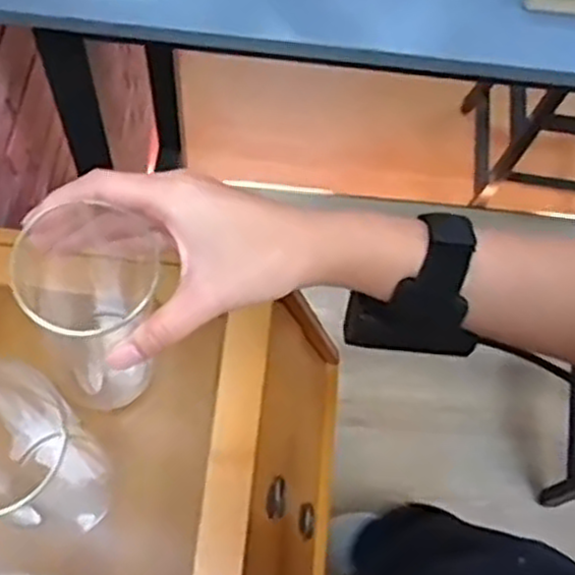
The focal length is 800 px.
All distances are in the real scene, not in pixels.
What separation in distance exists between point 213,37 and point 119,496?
1.029ft

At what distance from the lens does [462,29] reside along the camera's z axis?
53.2 centimetres

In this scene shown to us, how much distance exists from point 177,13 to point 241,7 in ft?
0.148

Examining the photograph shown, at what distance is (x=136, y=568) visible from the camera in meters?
0.512

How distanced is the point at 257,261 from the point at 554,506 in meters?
1.123

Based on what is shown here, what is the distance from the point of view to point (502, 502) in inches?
52.79

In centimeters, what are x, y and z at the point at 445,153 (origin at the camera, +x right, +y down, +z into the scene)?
(32.7, -28.3, 164.6)

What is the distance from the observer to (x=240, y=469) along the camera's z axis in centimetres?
50.0

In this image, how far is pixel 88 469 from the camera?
0.515 meters

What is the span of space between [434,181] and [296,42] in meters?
1.213

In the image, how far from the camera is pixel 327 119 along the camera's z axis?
1678mm

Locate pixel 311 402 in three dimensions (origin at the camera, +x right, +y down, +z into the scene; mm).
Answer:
(19, 92, 658)

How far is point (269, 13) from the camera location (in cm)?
54.0

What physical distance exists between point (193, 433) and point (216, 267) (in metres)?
0.216

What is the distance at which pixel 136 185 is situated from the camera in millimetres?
356

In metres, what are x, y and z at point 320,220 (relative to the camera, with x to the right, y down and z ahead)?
(0.015, -0.032, 0.370)

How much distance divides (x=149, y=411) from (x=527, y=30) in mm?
364

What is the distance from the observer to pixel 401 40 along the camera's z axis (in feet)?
1.726
